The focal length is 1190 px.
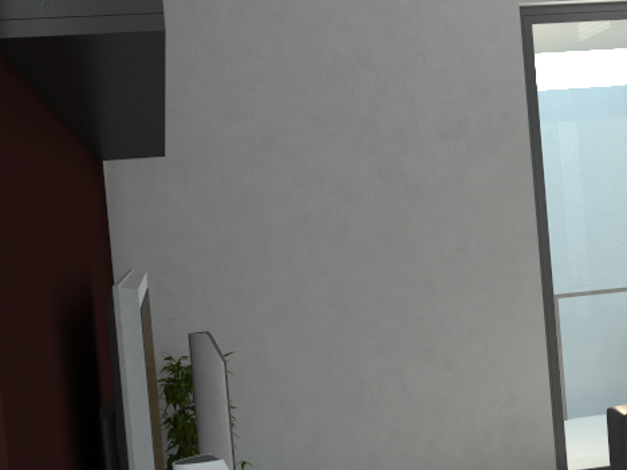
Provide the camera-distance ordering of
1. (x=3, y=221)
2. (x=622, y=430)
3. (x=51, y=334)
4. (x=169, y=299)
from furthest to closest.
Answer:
(x=169, y=299), (x=622, y=430), (x=51, y=334), (x=3, y=221)

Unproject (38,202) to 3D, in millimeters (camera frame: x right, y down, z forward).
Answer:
(-615, -72, 2747)

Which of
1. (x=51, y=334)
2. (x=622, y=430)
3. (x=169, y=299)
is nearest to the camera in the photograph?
(x=51, y=334)

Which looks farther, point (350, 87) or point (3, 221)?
point (350, 87)

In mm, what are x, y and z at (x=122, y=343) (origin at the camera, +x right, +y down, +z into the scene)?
(-467, 268, 2987)

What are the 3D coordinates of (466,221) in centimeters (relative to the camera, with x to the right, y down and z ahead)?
(83, -7, 635)

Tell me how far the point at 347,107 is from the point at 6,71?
4.00 meters

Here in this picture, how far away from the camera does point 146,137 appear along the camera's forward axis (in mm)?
4537

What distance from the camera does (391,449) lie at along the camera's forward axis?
6302mm

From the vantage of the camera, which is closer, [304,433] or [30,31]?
[30,31]

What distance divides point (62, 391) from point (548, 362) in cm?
410

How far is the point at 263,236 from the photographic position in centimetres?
622

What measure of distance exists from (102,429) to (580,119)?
3877 millimetres

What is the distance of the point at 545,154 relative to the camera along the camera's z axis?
6.51 meters

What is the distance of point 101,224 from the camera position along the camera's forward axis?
538 cm

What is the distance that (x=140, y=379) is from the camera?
3012 mm

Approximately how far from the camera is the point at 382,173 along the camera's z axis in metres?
6.30

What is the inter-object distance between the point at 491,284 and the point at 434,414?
76 cm

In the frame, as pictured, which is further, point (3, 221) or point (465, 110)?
point (465, 110)

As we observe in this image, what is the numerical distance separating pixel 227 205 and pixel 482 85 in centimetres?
151

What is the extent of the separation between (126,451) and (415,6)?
3.89 meters

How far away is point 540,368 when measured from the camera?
6.40m

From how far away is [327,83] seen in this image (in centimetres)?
626
